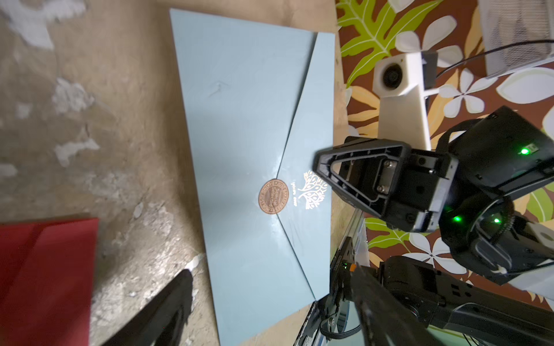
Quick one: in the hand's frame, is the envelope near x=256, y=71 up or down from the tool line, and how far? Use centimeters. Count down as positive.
-8
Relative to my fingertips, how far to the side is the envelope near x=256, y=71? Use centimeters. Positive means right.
-1
